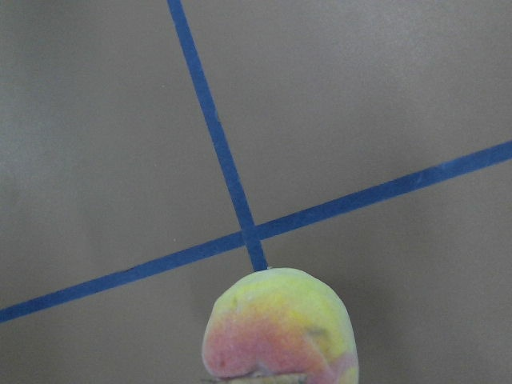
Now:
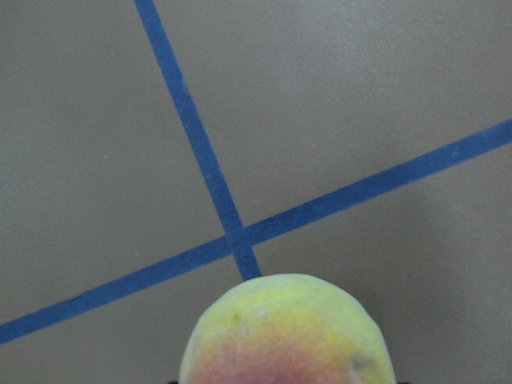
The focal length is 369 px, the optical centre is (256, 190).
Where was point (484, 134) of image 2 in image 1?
[443, 166]
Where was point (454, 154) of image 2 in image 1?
[418, 181]
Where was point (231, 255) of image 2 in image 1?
[244, 246]
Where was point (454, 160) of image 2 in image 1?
[418, 185]
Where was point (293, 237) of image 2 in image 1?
[291, 235]
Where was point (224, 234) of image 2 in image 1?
[240, 229]
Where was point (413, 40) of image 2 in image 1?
[394, 89]
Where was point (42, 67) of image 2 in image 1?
[109, 93]
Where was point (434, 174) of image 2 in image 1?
[402, 194]
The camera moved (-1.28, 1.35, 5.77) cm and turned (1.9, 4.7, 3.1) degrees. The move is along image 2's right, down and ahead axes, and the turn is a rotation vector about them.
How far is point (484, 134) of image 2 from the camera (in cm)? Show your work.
Match in image 1: (443, 166)
Lens distortion: small
With the camera's turn undone = (443, 166) rotated by (-1.9, -4.7, -3.1) degrees = (405, 170)
Disparity in x = 405 - 484 = -79 px
Pixels from centre = 405 - 256 = 149 px
Depth = (focal length * move right - pixels from centre * move ahead) / disparity = (369 * (-1.28) - 149 * 5.77) / (-79) = (-472.32 - 859.73) / (-79) = -1332.05 / (-79) = 16.9 cm
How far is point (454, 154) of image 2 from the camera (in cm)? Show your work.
Match in image 1: (418, 181)
Lens distortion: small
With the camera's turn undone = (418, 181) rotated by (-1.9, -4.7, -3.1) degrees = (383, 186)
Disparity in x = 383 - 454 = -71 px
Pixels from centre = 383 - 256 = 127 px
Depth = (focal length * move right - pixels from centre * move ahead) / disparity = (369 * (-1.28) - 127 * 5.77) / (-71) = (-472.32 - 732.79) / (-71) = -1205.11 / (-71) = 17.0 cm
